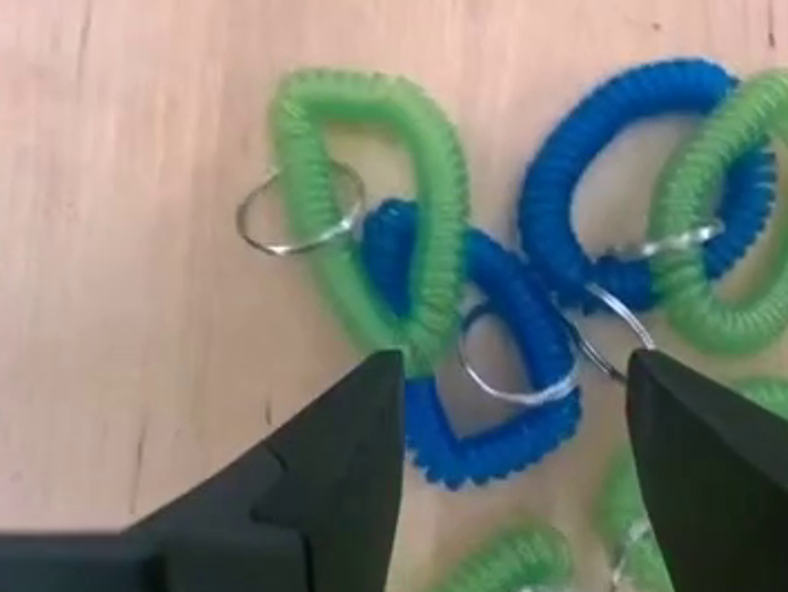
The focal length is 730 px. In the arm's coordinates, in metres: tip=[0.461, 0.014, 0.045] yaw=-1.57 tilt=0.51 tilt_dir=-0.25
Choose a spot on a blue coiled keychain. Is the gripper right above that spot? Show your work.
Blue coiled keychain: at (477, 459)
Where the gripper would land: (473, 393)
Error right in the image ≈ 0.000 m
Error up in the image ≈ -0.012 m
Image right, in the arm's axes = (cos(yaw), sin(yaw)) = (cos(-1.57), sin(-1.57)) = (0.001, -1.000)
Image up, in the arm's axes = (-sin(yaw), cos(yaw)) = (1.000, 0.001)
Move = error right × image right + error up × image up = 0.000 × (0.001, -1.000) + (-0.012) × (1.000, 0.001) = (-0.012, 0.000) m
New position = tip + move = (0.461, 0.014) + (-0.012, 0.000) = (0.449, 0.014) m
Length of the move = √((-0.012)² + 0.000²) = 0.012 m
Lined up (within 0.02 m)? 0.012 < 0.02, so yes
